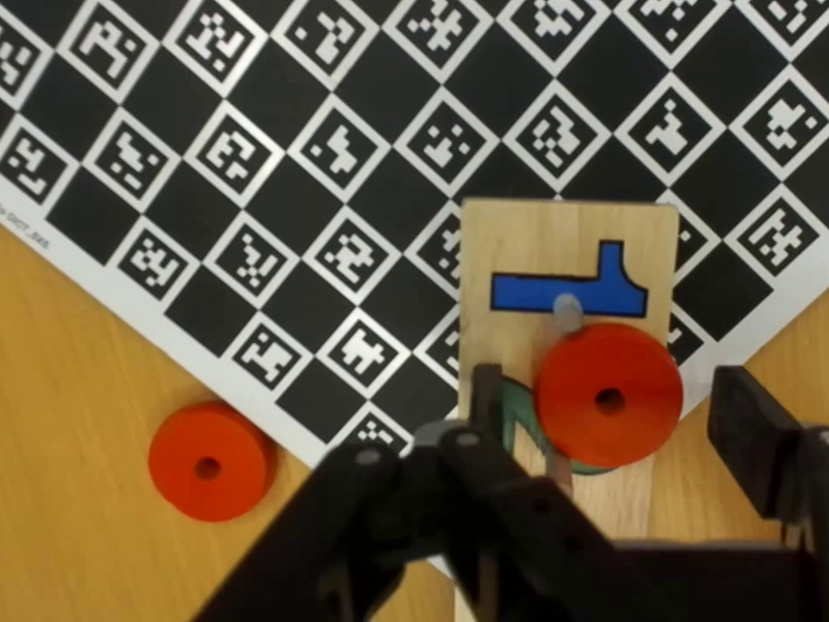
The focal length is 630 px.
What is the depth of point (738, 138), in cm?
15.8
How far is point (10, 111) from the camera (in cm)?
16.7
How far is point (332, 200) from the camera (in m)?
0.17
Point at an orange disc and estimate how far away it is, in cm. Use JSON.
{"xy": [607, 387], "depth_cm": 15.5}
